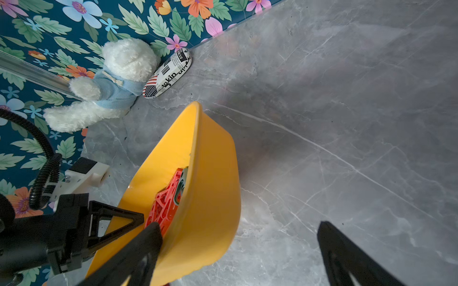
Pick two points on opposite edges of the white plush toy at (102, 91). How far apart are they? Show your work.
True size ≈ 30.0 cm
Opposite edges: (65, 131), (147, 44)
Apparent size = √((147 - 65)² + (131 - 44)²) = 120 px
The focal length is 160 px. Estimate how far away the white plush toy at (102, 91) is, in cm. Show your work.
Depth = focal length · true size / apparent size = 160 · 30.0 / 120 = 40.0 cm
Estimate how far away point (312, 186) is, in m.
0.222
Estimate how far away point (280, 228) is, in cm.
22.5
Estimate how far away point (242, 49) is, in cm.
34.6
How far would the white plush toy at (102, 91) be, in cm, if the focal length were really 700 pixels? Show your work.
Depth = focal length · true size / apparent size = 700 · 30.0 / 120 = 175.0 cm
